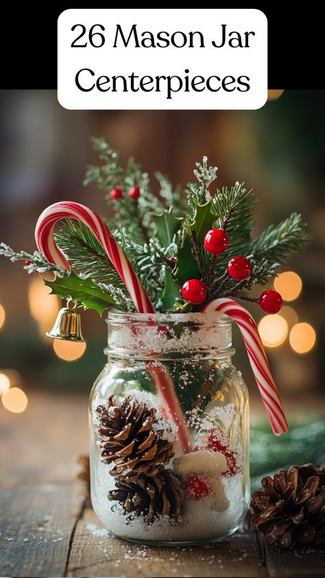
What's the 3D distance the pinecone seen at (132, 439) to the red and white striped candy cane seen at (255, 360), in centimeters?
8.3 cm
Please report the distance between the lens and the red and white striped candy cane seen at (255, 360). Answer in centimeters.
52.7 cm
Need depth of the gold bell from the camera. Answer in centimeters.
54.0 cm
